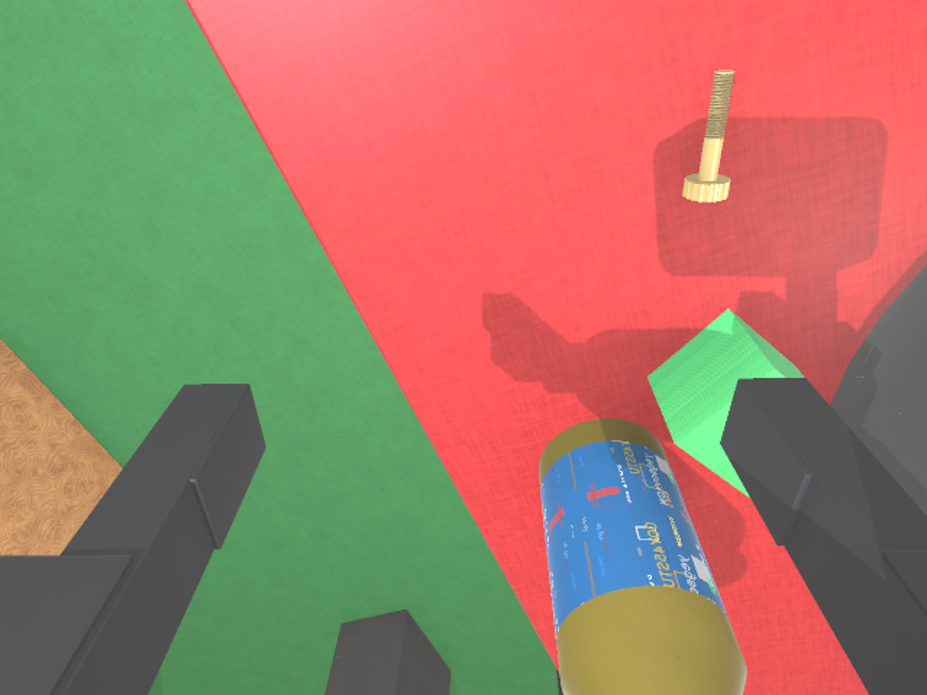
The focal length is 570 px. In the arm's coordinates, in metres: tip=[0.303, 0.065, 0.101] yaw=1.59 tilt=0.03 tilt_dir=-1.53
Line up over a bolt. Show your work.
Bolt: at (711, 145)
Going straight down, the gripper lands at: (490, 192)
Offset right in the image: about 0.071 m
Offset up in the image: about 0.018 m
Image right, in the arm's axes = (cos(yaw), sin(yaw)) = (cos(1.59), sin(1.59)) = (-0.019, 1.000)
Image up, in the arm's axes = (-sin(yaw), cos(yaw)) = (-1.000, -0.019)
Move = offset right * image right + offset up * image up = 0.071 * (-0.019, 1.000) + 0.018 * (-1.000, -0.019) = (-0.019, 0.071) m
New position = tip + move = (0.303, 0.065) + (-0.019, 0.071) = (0.284, 0.136) m
Distance to move = sqrt((-0.019)^2 + 0.071^2) = 0.073 m
Already lined up (within 0.02 m)? 0.073 >= 0.02, so no
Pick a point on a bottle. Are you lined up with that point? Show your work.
Bottle: at (629, 571)
Going straight down, the gripper lands at: (490, 192)
Offset right in the image: about 0.047 m
Offset up in the image: about -0.103 m
Image right, in the arm's axes = (cos(yaw), sin(yaw)) = (cos(1.59), sin(1.59)) = (-0.019, 1.000)
Image up, in the arm's axes = (-sin(yaw), cos(yaw)) = (-1.000, -0.019)
Move = offset right * image right + offset up * image up = 0.047 * (-0.019, 1.000) + (-0.103) * (-1.000, -0.019) = (0.102, 0.049) m
New position = tip + move = (0.303, 0.065) + (0.102, 0.049) = (0.405, 0.114) m
Distance to move = sqrt(0.102^2 + 0.049^2) = 0.113 m
Lined up (within 0.02 m)? 0.113 >= 0.02, so no
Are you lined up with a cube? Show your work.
Cube: at (710, 387)
Going straight down, the gripper lands at: (490, 192)
Offset right in the image: about 0.081 m
Offset up in the image: about -0.063 m
Image right, in the arm's axes = (cos(yaw), sin(yaw)) = (cos(1.59), sin(1.59)) = (-0.019, 1.000)
Image up, in the arm's axes = (-sin(yaw), cos(yaw)) = (-1.000, -0.019)
Move = offset right * image right + offset up * image up = 0.081 * (-0.019, 1.000) + (-0.063) * (-1.000, -0.019) = (0.061, 0.082) m
New position = tip + move = (0.303, 0.065) + (0.061, 0.082) = (0.364, 0.147) m
Distance to move = sqrt(0.061^2 + 0.082^2) = 0.102 m
Lined up (within 0.02 m)? 0.102 >= 0.02, so no
